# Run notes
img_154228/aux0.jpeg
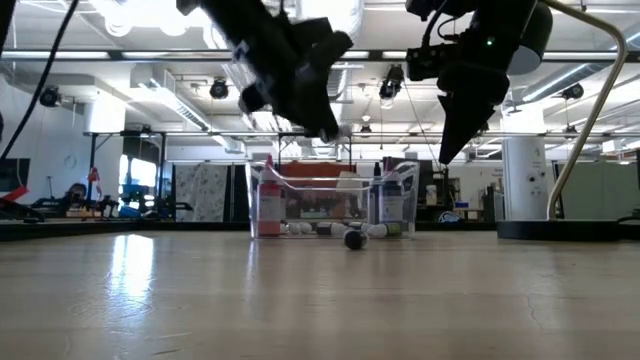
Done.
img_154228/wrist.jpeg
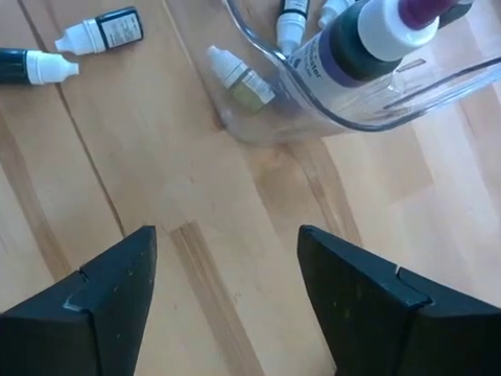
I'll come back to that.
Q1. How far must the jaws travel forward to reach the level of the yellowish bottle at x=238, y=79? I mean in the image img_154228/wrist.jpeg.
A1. 114 mm

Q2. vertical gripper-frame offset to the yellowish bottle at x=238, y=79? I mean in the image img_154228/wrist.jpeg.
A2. Up: 45 mm

